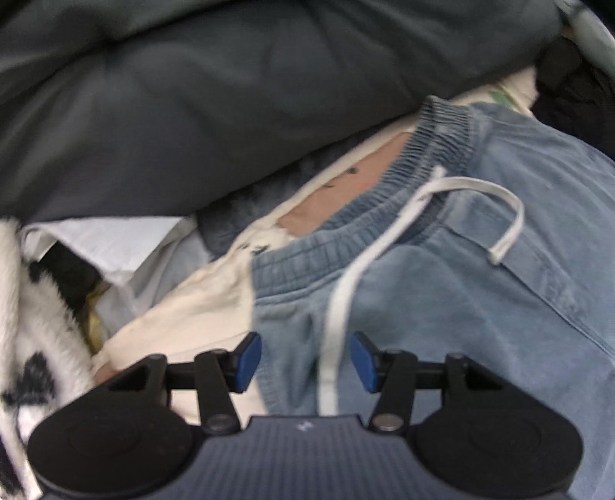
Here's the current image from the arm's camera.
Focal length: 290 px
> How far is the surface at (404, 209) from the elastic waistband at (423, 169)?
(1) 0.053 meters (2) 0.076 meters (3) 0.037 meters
1
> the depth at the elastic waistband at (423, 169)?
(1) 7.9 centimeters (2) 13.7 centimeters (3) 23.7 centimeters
3
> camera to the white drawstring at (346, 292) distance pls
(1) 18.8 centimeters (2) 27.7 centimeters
1
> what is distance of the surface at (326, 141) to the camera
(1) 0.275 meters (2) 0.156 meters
1
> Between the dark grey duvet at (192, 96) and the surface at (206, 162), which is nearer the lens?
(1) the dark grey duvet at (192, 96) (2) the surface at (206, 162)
1
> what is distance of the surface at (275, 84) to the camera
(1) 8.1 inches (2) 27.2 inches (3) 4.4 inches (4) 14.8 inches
1
